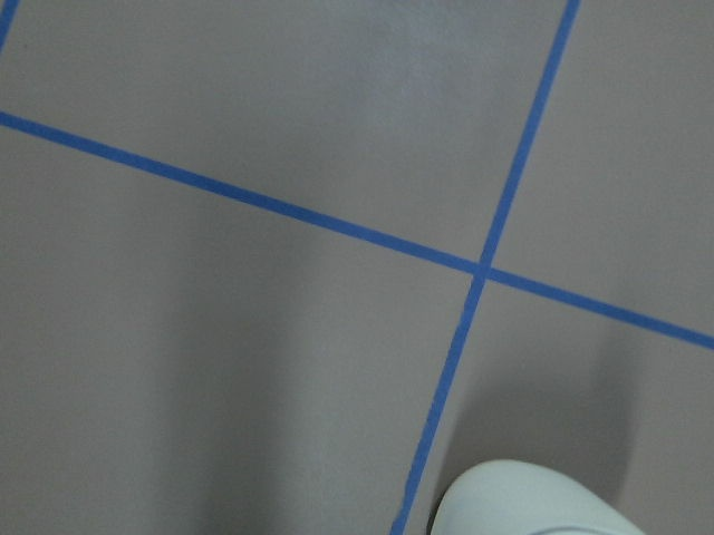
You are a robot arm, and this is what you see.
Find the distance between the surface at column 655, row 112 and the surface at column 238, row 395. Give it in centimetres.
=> 39.7 cm
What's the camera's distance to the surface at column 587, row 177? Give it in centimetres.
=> 40.6 cm
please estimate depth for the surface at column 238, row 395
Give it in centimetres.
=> 39.4 cm
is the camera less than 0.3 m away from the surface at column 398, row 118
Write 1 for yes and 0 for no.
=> 0
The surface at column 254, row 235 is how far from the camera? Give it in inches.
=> 15.5 in
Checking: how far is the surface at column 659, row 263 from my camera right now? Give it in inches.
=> 16.1 in
